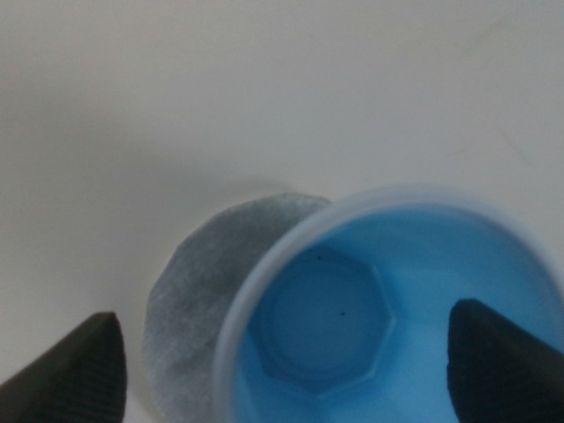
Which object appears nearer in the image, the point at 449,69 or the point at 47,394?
the point at 47,394

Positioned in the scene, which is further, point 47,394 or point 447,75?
point 447,75

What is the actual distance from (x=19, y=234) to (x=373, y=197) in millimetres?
119

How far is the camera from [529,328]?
20.0 centimetres

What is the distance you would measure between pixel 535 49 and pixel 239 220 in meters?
0.131

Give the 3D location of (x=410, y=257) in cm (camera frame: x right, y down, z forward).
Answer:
(4.7, 1.7, 19.4)

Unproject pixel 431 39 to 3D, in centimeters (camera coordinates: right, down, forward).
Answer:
(5.5, -6.4, 19.9)

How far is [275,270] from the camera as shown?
18.4 centimetres

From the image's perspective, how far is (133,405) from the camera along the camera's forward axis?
17.4 centimetres

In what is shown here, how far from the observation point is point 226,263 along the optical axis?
0.585ft

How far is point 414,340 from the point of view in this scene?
0.193 meters

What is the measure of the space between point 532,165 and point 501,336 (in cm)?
12.6

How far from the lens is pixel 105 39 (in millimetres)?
177

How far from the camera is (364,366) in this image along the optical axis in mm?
190

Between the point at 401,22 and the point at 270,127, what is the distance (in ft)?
0.207

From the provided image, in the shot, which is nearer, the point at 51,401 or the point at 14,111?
the point at 51,401

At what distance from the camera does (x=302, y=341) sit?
186 millimetres

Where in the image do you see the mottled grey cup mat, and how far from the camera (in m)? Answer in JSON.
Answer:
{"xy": [195, 293], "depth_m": 0.176}
